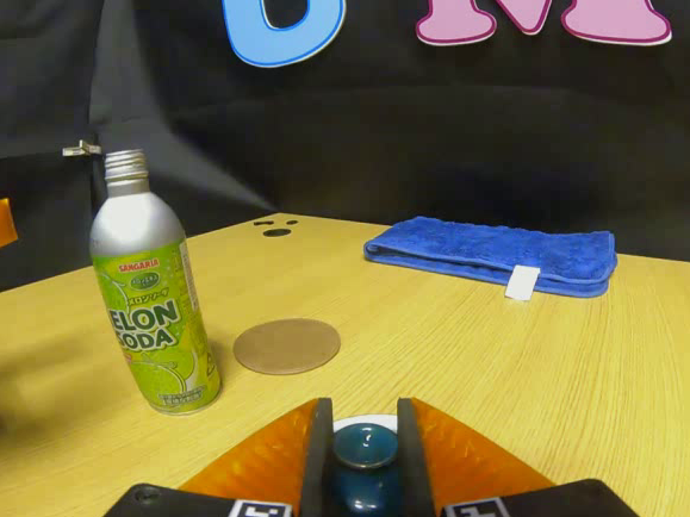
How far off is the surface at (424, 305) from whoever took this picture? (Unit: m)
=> About 0.420 metres from the camera.
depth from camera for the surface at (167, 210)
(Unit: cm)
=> Roughly 23.4 centimetres.
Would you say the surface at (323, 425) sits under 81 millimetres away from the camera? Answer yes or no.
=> No
